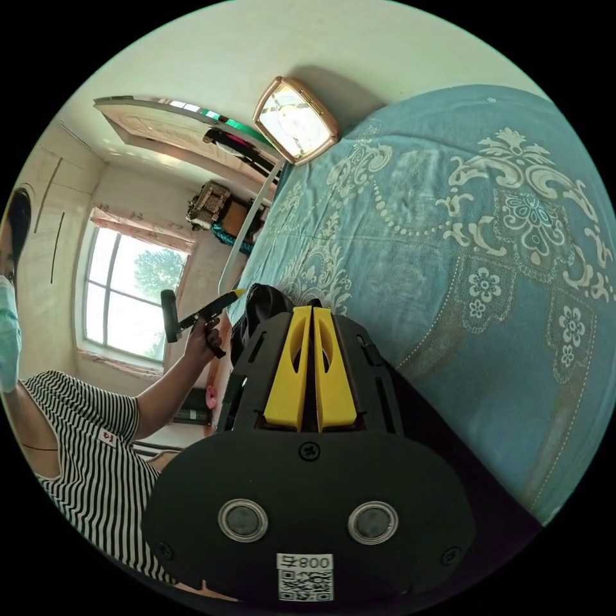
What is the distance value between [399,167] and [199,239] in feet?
12.400

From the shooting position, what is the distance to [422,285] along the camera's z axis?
9.52 inches

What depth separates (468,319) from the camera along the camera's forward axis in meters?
0.177

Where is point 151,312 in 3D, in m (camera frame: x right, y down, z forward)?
(-3.399, -0.135, 3.052)

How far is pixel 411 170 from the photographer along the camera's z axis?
0.286 m

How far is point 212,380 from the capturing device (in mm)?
4170

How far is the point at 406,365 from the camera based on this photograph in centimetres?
23.3

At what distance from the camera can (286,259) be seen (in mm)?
652

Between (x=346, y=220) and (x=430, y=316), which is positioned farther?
(x=346, y=220)

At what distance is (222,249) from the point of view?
330.8cm

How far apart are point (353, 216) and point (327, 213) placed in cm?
13.5

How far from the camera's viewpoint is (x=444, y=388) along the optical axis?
0.586 ft

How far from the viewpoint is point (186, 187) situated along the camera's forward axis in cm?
240.1

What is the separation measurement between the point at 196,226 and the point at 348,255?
10.590ft

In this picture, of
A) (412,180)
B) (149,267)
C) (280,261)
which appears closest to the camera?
(412,180)

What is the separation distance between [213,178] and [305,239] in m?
2.535

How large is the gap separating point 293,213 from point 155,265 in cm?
372.4

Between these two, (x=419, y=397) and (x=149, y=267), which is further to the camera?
(x=149, y=267)

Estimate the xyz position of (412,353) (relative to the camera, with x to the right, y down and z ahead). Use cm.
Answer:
(14.7, 5.0, 23.1)

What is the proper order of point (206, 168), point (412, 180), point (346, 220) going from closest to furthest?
1. point (412, 180)
2. point (346, 220)
3. point (206, 168)

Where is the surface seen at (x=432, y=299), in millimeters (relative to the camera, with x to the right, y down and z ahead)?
(178, -27, 224)

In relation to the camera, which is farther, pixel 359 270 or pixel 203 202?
pixel 203 202

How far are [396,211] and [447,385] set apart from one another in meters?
0.329
